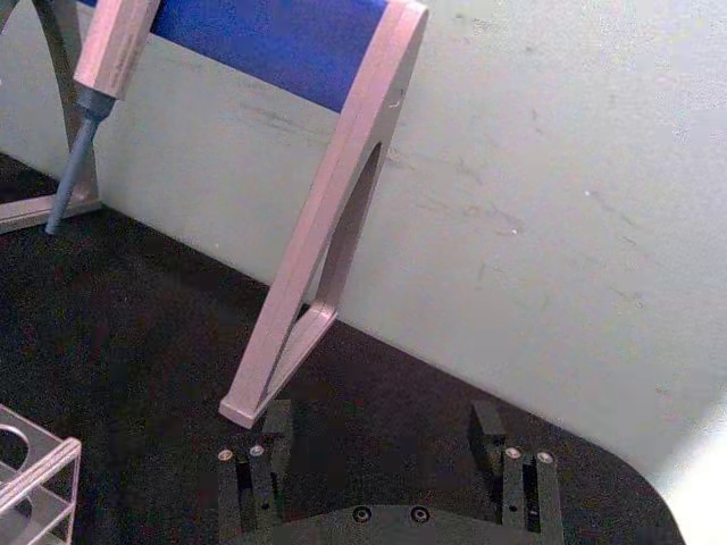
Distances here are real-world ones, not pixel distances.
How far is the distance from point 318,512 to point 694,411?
35.2cm

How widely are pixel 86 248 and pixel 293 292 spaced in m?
0.25

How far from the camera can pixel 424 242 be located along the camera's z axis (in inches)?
16.15

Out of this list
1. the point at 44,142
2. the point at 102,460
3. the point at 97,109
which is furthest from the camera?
the point at 44,142

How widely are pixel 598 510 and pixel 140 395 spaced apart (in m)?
0.35

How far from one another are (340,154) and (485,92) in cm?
16.3

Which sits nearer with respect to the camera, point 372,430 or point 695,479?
point 372,430

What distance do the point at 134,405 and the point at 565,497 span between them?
1.072ft

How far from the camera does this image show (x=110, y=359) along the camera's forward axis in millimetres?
311

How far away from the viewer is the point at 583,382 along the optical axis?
41.6cm

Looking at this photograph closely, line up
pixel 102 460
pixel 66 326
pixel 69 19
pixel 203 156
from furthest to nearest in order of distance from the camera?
pixel 203 156, pixel 69 19, pixel 66 326, pixel 102 460

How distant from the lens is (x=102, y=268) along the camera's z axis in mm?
394

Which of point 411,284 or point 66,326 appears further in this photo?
point 411,284

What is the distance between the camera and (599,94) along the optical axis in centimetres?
33.6

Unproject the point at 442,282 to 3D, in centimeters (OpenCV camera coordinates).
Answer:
(7.6, 0.9, 41.9)

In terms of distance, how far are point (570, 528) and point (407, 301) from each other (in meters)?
0.22

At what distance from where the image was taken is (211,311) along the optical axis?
39.5 cm

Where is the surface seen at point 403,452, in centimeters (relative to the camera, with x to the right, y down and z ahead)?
(3.2, 13.4, 33.3)

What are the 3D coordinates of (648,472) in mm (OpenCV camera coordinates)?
(278, 194, 429)

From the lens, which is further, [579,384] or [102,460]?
[579,384]

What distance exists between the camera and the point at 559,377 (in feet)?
1.38

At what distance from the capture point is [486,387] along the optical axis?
44.4 cm

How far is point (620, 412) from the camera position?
1.365ft
